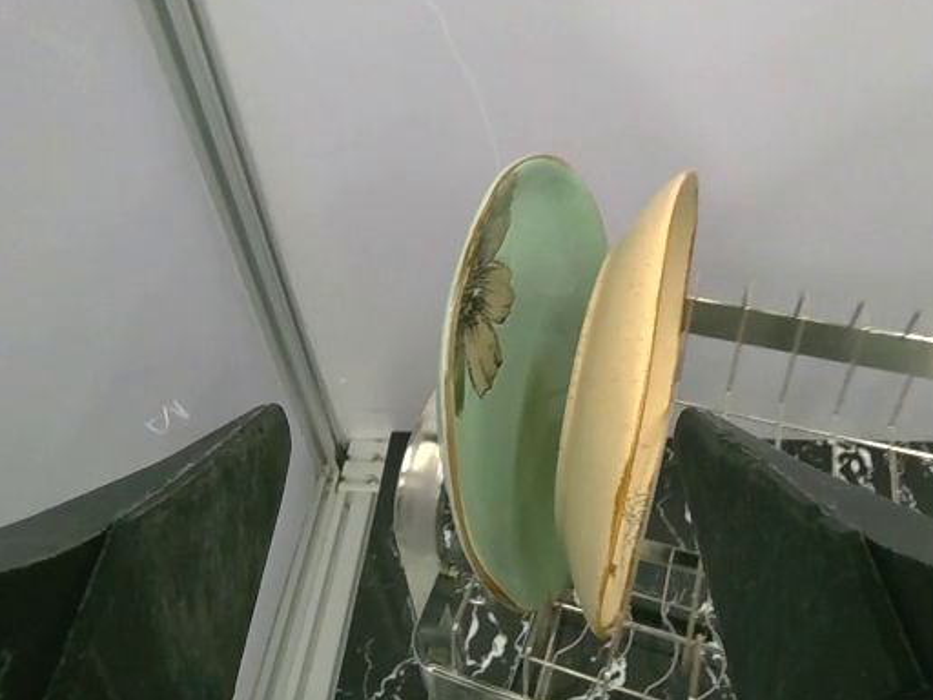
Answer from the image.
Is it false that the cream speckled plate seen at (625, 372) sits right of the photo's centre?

No.

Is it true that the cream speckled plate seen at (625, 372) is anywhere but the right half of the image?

No.

